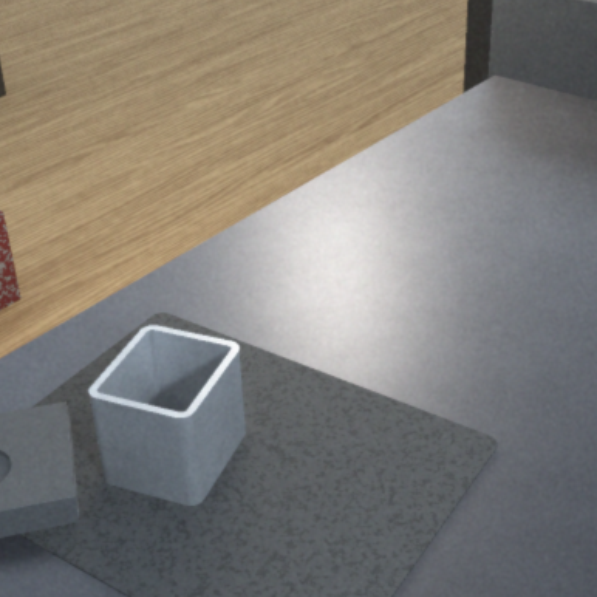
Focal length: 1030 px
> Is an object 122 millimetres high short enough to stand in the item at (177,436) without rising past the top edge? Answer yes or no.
no
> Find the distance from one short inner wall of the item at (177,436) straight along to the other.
91 millimetres
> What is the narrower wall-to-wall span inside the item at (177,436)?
80 millimetres
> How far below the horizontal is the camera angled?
34 deg
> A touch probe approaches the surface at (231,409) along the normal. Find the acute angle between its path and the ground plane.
0 deg
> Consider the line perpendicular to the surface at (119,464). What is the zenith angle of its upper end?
90 deg
